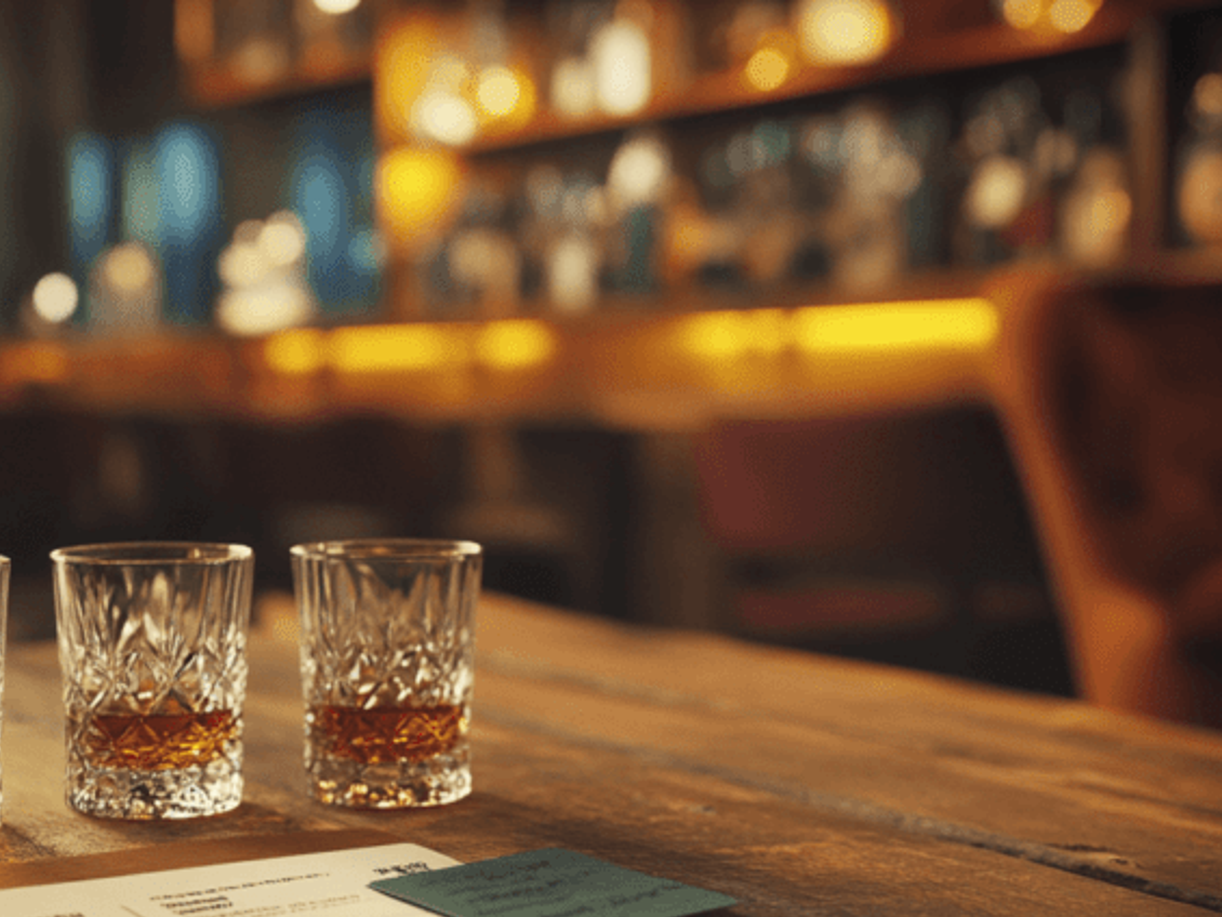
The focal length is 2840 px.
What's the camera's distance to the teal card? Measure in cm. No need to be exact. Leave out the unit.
89
